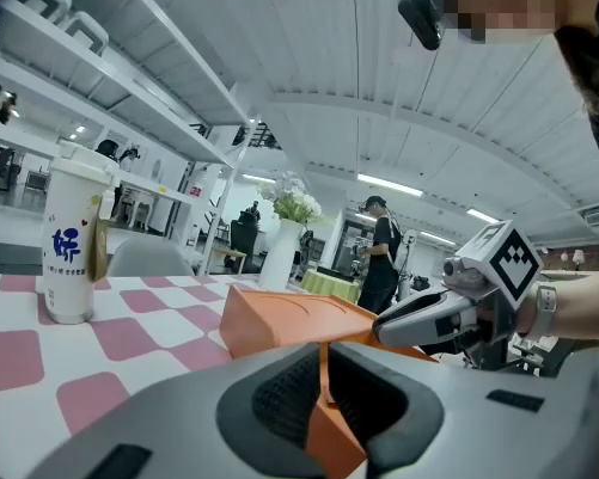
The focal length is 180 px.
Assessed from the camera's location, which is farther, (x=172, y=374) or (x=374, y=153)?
(x=374, y=153)

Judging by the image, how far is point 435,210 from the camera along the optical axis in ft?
11.748

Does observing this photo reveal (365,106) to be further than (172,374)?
Yes

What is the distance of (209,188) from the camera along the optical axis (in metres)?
1.842

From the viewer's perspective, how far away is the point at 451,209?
3.160 m

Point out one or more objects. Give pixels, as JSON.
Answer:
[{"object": "thin orange wall", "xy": [324, 369]}]

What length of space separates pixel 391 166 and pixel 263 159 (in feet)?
10.618

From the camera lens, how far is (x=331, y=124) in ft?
8.511

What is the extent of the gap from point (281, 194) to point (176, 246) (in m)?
1.409

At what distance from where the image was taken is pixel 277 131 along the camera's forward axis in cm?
289.2

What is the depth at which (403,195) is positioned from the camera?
3.774m

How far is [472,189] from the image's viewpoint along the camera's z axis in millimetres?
2402

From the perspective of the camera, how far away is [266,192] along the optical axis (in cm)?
57.8

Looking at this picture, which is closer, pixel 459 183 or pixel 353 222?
pixel 459 183

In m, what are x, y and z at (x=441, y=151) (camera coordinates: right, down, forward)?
(2.043, -1.366, 2.069)

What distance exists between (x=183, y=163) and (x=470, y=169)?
5.434 metres

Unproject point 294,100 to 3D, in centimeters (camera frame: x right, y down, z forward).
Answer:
(-10.5, -187.0, 214.9)

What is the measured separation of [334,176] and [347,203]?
941 millimetres
